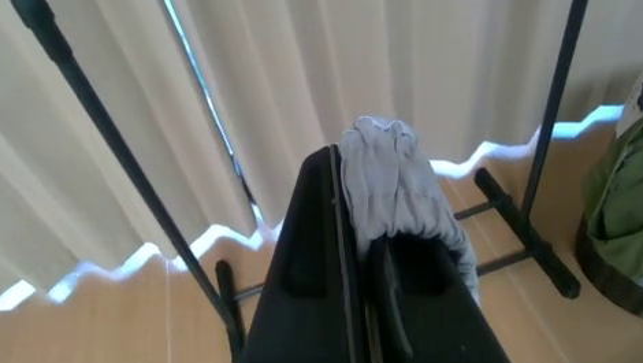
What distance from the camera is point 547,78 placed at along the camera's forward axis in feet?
3.66

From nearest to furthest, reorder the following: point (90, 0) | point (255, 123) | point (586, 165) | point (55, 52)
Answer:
point (55, 52), point (90, 0), point (255, 123), point (586, 165)

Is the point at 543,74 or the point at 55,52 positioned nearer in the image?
the point at 55,52

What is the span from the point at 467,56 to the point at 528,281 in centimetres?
52.5

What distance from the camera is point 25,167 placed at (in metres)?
0.91

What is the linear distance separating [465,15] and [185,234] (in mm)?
860

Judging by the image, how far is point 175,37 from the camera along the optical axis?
78.3 cm

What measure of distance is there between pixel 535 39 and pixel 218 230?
3.040ft

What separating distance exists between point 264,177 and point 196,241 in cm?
29.6

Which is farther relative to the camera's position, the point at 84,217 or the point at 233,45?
the point at 84,217

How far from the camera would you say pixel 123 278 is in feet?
3.97

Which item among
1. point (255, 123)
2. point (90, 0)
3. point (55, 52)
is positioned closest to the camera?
point (55, 52)

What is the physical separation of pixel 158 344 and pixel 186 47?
0.71 meters

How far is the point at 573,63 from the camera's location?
1109 millimetres

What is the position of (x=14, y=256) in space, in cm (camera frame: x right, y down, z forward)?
(-77.9, 19.0, 110.6)

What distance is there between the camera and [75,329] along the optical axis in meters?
1.13

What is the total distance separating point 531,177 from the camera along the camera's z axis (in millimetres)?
974

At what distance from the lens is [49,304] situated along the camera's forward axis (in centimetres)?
119.8

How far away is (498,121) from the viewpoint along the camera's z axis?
1183mm

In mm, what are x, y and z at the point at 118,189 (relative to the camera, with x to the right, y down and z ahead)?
(-473, 18, 1021)

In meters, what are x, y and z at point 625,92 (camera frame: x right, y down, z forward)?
(0.820, -0.241, 1.220)

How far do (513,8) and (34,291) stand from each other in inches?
55.69

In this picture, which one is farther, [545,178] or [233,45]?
[545,178]
